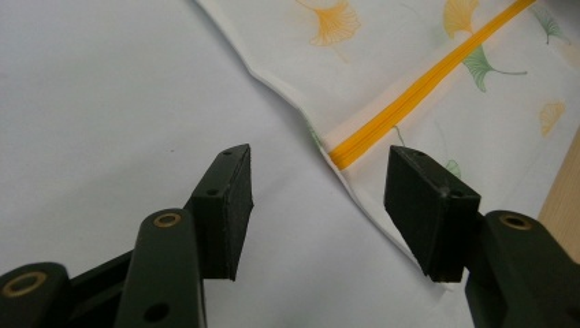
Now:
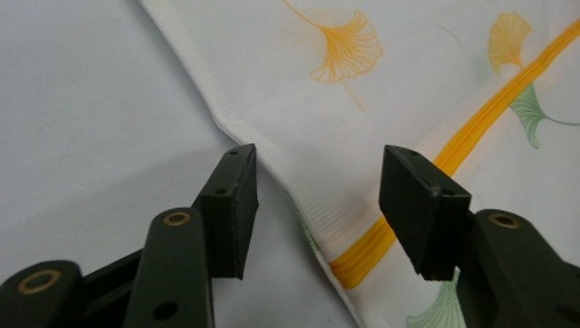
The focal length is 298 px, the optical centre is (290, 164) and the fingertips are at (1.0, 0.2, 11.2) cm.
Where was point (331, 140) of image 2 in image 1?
[327, 84]
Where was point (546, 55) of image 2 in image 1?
[493, 23]
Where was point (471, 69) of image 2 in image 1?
[429, 35]
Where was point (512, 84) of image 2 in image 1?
[464, 45]
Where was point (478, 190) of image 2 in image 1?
[435, 120]
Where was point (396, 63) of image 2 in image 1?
[370, 32]
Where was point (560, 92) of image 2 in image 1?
[504, 50]
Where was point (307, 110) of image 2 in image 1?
[308, 65]
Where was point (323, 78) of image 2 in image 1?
[318, 43]
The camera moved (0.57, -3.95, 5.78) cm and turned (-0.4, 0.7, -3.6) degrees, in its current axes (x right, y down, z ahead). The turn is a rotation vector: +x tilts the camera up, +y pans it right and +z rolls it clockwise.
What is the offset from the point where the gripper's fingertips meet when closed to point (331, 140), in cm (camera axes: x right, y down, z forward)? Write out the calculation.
Same point in image 1: (327, 84)
Lens distortion: small
Corrected for the turn = (327, 84) rotated by (0.4, -0.7, 3.6) degrees = (328, 84)
Parallax in y = 84 − 140 = -56 px
Pixels from centre = 84 − 164 = -80 px
Depth = (focal length × move down − pixels from centre × move ahead) ÷ parallax = (298 × (-3.95) − (-80) × 5.78) ÷ (-56) = (-1177.1 − (-462.4)) ÷ (-56) = -714.7 ÷ (-56) = 12.8 cm
Right of the camera = (x − centre x) × depth ÷ focal length = (331 − 290) × 12.8 ÷ 298 = 1.8 cm
Down from the camera = (y − centre y) × depth ÷ focal length = (140 − 164) × 12.8 ÷ 298 = -1.0 cm
Offset = (right, down, depth) − fingertips = (1.8, -1.0, 12.8) − (1.0, 0.2, 11.2) = (0.8, -1.2, 1.6) cm
Between the fingers? no
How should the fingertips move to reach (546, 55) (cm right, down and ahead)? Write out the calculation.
Same point in image 1: (493, 23)
Lens distortion: small
Corrected for the turn = (493, 23) rotated by (0.4, -0.7, 3.6) degrees = (497, 35)
Parallax in x = 497 − 546 = -49 px
Pixels from centre = 497 − 290 = 207 px
Depth = (focal length × move right − pixels from centre × move ahead) ÷ parallax = (298 × 0.57 − 207 × 5.78) ÷ (-49) = (169.86 − 1196.46) ÷ (-49) = -1026.6 ÷ (-49) = 21.0 cm
Right of the camera ≈ 18.3 cm
Down from the camera ≈ -7.8 cm
Offset = (right, down, depth) − fingertips = (18.3, -7.8, 21.0) − (1.0, 0.2, 11.2) = (17.3, -8.0, 9.8) cm
Between the fingers? no
